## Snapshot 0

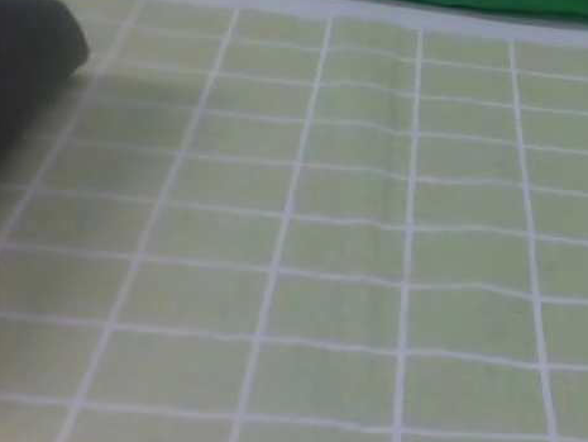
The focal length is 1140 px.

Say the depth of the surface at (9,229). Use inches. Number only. 17.1
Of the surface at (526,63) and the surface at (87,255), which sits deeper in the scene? surface at (526,63)
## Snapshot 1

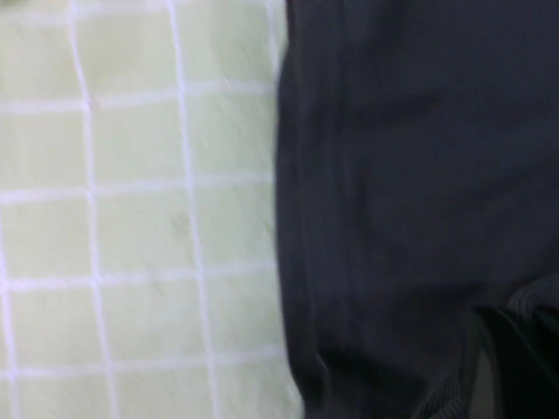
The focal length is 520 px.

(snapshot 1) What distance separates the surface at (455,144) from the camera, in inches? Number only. 9.5
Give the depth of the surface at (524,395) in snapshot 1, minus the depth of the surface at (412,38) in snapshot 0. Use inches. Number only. -20.6
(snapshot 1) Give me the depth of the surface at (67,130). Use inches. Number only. 9.8
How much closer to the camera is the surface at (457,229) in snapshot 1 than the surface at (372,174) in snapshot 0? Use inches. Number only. 9.5
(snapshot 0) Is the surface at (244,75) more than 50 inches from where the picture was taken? No
